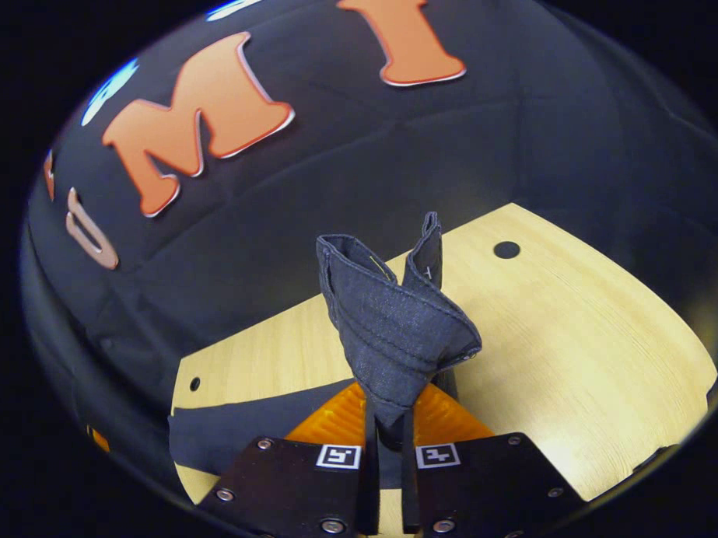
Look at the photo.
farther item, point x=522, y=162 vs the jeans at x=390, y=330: Point x=522, y=162.
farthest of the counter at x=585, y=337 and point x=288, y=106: Point x=288, y=106.
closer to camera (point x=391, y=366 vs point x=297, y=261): Point x=391, y=366.
